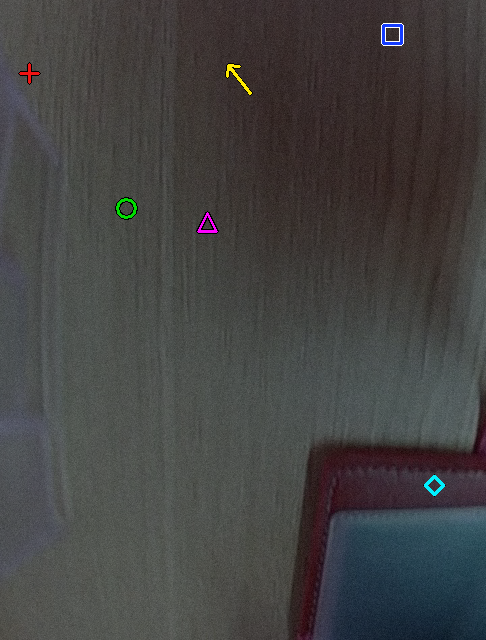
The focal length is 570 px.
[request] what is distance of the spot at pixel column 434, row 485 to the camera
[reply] 5.1 in
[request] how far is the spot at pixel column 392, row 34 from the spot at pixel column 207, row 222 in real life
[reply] 2.4 in
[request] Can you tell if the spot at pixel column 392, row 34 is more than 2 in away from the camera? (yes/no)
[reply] yes
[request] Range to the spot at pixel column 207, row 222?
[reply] 4.8 in
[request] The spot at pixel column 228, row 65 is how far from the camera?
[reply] 4.5 in
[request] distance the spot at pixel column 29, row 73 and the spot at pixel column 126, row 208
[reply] 1.6 in
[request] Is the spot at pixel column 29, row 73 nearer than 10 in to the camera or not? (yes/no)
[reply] yes
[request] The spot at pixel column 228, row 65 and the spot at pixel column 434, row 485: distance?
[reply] 4.3 in
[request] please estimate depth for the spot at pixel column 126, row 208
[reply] 4.7 in
